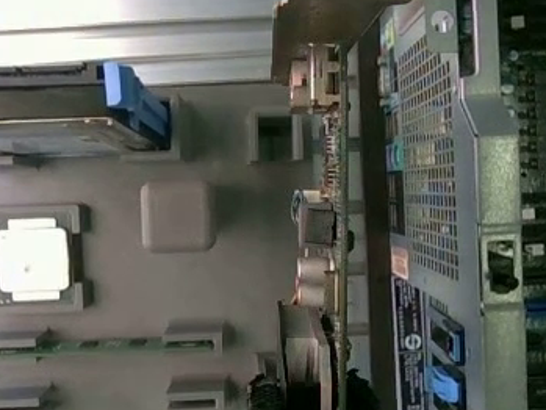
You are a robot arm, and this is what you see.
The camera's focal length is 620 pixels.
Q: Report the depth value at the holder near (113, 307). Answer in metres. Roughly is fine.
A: about 0.39 m
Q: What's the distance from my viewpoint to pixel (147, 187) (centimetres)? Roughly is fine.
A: about 25 cm
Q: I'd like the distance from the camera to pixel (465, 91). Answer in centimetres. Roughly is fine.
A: about 24 cm
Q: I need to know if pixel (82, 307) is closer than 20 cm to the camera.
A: no
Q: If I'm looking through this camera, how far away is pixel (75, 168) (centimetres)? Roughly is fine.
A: about 39 cm
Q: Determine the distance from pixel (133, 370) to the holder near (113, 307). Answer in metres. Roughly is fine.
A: about 0.04 m
